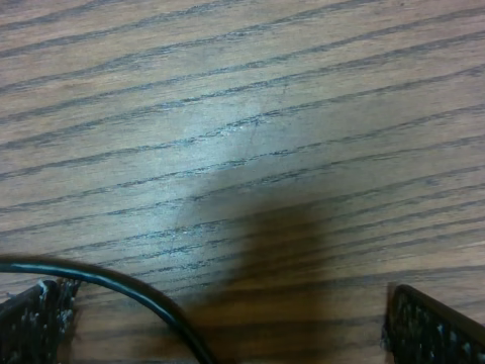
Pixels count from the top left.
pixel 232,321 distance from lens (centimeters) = 9.9
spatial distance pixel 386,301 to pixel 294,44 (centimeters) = 8.5
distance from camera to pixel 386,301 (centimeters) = 10.0
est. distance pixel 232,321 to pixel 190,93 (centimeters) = 7.1
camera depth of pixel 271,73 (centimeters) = 10.4
